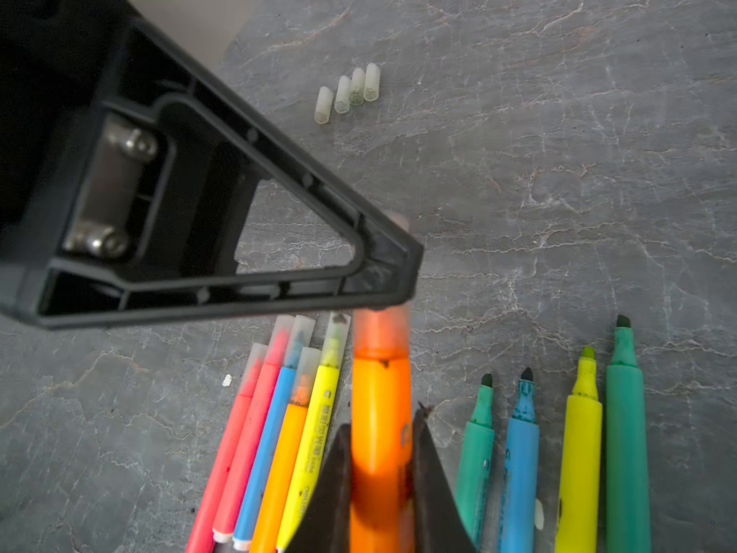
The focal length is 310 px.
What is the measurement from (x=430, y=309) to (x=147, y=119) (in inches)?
6.97

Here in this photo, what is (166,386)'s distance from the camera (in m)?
0.276

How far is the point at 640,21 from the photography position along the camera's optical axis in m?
0.232

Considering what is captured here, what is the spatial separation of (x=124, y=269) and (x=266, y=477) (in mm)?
172

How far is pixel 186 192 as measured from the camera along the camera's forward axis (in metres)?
0.084

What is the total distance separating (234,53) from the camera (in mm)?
478

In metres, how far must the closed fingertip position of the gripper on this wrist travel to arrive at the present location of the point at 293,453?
0.127

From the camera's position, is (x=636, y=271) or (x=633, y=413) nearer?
(x=633, y=413)

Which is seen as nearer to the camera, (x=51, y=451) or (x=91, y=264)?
(x=91, y=264)

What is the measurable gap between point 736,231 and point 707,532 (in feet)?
0.465

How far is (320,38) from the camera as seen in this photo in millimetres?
401

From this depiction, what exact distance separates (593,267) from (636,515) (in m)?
0.115

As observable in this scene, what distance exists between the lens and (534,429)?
0.157 meters

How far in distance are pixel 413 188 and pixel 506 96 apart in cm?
10.8

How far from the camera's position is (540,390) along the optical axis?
0.565 feet

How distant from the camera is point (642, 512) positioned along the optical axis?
0.131 meters

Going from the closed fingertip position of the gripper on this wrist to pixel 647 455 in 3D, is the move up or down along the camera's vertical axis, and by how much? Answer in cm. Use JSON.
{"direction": "down", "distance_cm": 3.3}

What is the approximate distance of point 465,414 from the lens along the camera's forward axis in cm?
18.2

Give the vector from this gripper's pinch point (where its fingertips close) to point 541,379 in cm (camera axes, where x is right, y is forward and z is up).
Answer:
(9.5, 7.8, -0.7)

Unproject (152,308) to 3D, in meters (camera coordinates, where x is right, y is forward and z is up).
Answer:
(-0.050, 0.076, -0.007)

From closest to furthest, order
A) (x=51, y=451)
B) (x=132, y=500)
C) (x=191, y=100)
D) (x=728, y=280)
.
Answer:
(x=191, y=100), (x=728, y=280), (x=132, y=500), (x=51, y=451)

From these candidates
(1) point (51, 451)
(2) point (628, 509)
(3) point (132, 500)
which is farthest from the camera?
(1) point (51, 451)

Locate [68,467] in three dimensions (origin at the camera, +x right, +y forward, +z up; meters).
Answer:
(-0.256, 0.285, -0.152)

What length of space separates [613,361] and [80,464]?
403 mm

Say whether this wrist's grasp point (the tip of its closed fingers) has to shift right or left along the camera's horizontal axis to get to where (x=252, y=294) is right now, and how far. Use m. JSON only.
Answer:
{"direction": "left", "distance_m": 0.032}

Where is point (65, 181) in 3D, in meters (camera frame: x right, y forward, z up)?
(-0.069, 0.074, 0.021)

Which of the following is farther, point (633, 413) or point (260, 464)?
point (260, 464)
